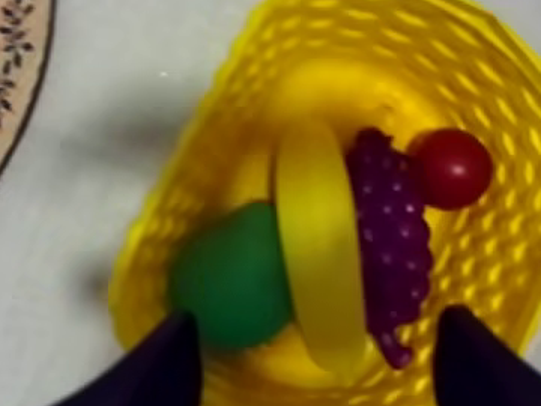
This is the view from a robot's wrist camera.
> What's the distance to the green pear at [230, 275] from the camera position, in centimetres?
26.4 cm
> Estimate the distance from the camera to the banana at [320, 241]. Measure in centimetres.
25.9 cm
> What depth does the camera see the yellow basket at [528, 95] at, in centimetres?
26.6 cm
